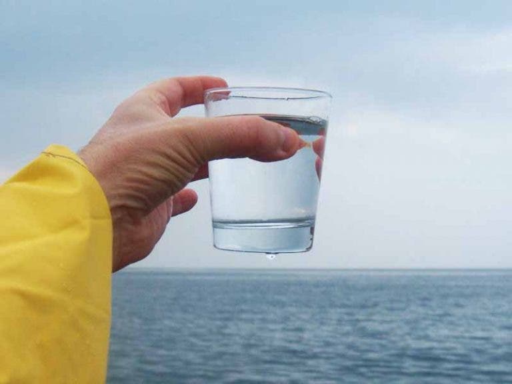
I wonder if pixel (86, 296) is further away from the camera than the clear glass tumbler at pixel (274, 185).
No
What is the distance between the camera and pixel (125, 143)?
Pixel (125, 143) sits 71.7 centimeters from the camera.
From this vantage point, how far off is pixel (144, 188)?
The depth of pixel (144, 188) is 73.3 centimeters.
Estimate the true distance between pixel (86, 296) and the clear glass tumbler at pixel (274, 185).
Straight-line distance, pixel (86, 296) to the clear glass tumbler at pixel (274, 185): 15.2 centimeters.
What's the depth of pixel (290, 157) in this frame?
Pixel (290, 157) sits 74.5 centimeters from the camera.
